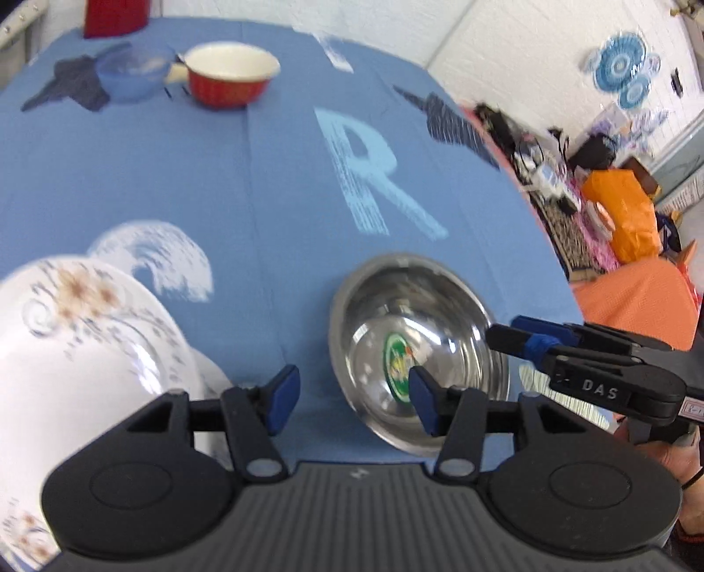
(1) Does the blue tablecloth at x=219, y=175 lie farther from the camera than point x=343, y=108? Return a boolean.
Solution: False
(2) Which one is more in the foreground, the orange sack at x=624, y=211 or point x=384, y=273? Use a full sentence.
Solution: In this photo, of the orange sack at x=624, y=211 and point x=384, y=273, the one closer to the camera is point x=384, y=273.
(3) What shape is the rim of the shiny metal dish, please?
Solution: Round, like a circle
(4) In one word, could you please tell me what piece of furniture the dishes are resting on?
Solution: Table
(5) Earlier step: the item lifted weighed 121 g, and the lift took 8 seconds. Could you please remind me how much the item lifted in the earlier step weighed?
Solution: 121 g
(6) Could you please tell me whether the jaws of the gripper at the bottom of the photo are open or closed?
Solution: The gripper's jaws are open.
